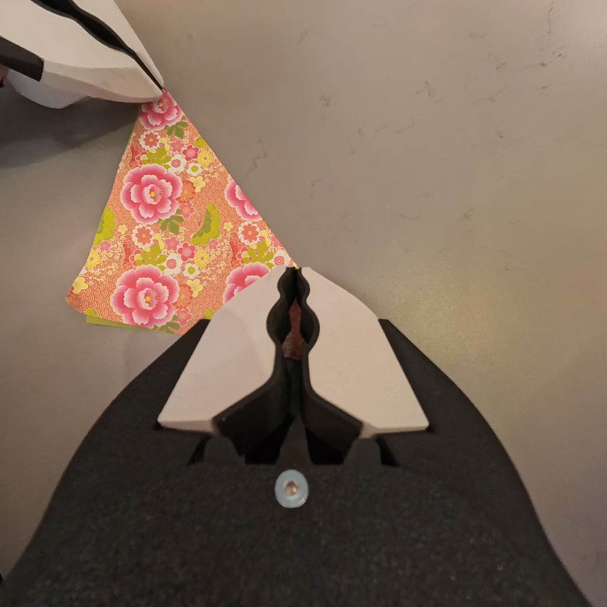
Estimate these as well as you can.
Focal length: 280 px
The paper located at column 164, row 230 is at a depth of 5.9 inches.
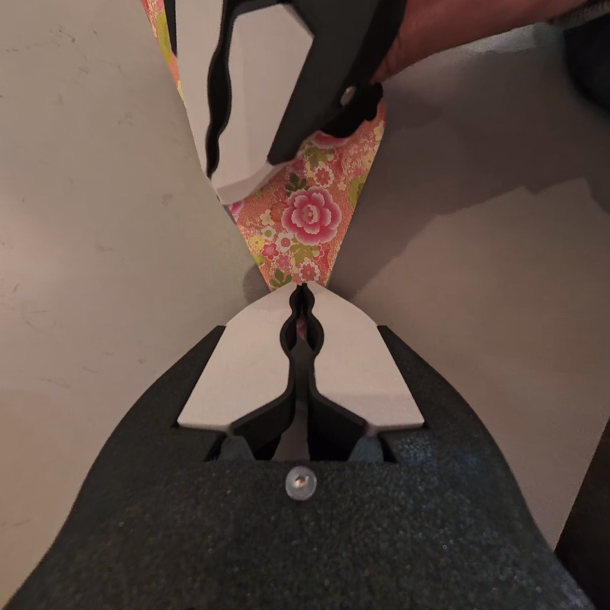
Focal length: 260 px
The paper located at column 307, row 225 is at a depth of 5.9 inches.
